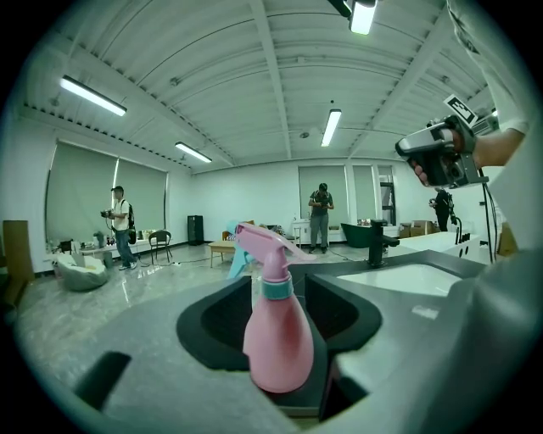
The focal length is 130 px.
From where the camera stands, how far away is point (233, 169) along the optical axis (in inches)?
169.92

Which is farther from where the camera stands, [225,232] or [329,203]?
[225,232]

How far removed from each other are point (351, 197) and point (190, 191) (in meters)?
5.865

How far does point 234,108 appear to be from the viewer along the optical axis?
6.097ft

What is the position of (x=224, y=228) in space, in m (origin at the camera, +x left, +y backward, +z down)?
(1.780, -4.379, 0.428)

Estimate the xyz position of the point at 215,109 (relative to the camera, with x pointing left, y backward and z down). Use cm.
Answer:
(108.4, -181.6, -195.7)

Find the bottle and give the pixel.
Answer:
(276,340)

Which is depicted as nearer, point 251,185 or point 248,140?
point 248,140

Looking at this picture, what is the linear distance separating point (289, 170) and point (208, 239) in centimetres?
385.1

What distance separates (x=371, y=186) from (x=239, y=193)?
4545 mm

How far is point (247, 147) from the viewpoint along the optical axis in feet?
10.999

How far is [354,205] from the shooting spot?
375.8cm

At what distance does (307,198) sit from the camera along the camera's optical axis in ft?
13.455

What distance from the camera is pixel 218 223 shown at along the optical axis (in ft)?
14.458

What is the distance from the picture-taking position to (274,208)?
13.598ft

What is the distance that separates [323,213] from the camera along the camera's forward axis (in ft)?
10.144

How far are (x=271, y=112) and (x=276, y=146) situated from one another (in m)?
1.368

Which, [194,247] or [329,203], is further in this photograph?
[194,247]
